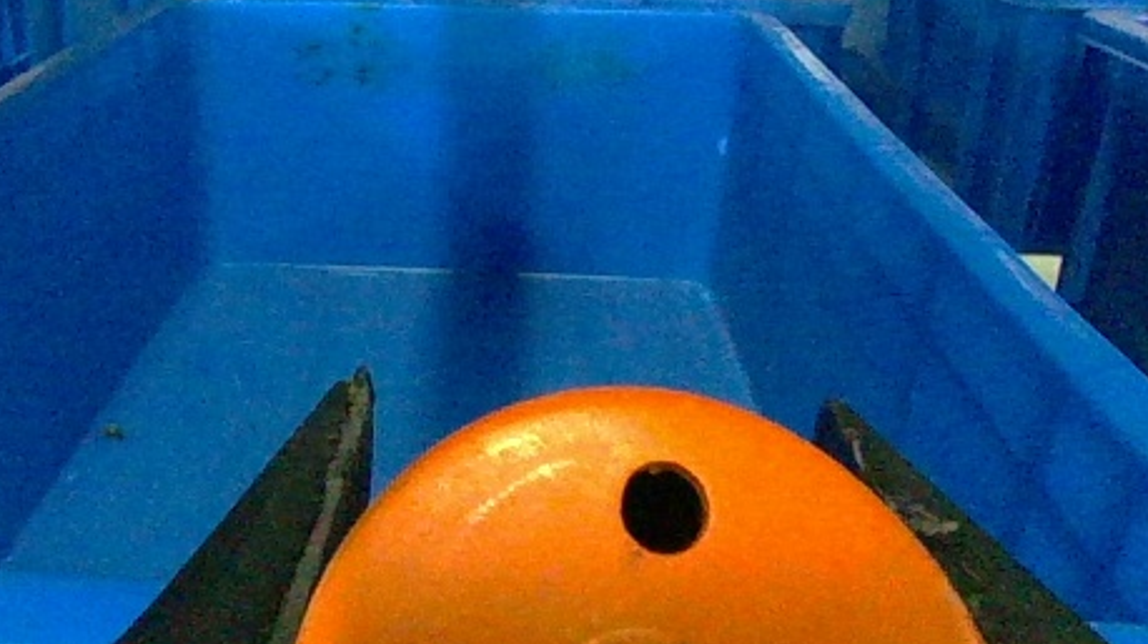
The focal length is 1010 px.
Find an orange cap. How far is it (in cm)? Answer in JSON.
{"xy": [637, 600], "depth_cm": 6.1}
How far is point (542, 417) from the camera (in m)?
0.07
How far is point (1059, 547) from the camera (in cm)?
20.5
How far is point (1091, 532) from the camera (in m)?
0.20
